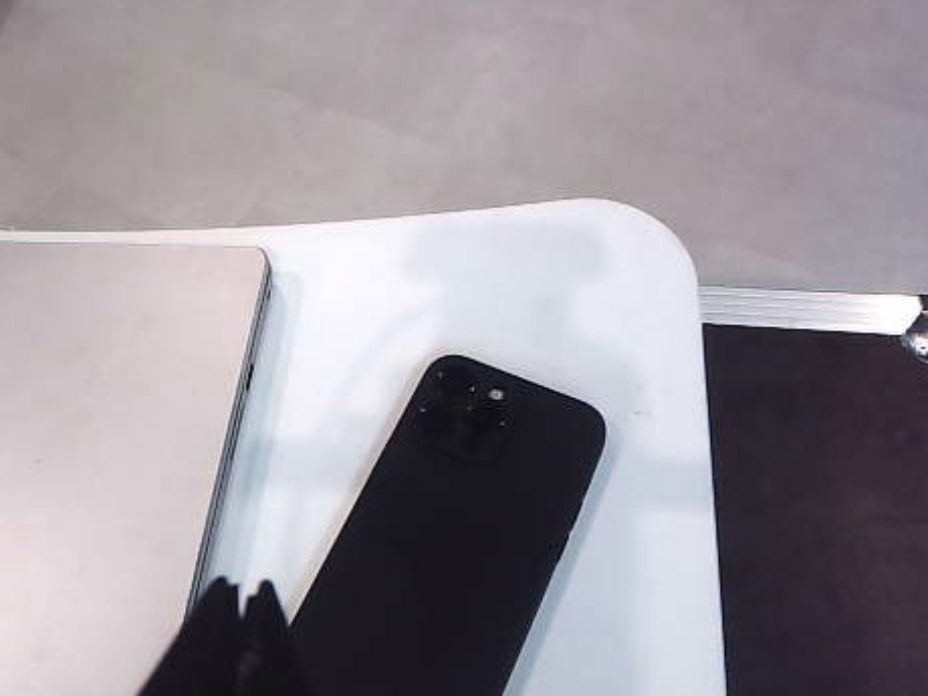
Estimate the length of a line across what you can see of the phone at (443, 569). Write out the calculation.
Real span: about 7.9 cm
Endpoints: (343, 527), (537, 610)
Span in pixels = sqrt((537 - 343)^2 + (610 - 527)^2) = 211 px
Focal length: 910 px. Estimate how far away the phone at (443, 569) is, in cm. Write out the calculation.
Depth = focal length * real span / span in pixels = 910 * 7.9 / 211 = 34.1 cm
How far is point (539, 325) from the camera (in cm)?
41.7
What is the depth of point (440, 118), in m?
1.43
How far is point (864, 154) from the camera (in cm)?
125.2
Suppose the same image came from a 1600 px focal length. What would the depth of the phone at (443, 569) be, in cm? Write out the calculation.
Depth = focal length * real span / span in pixels = 1600 * 7.9 / 211 = 59.9 cm
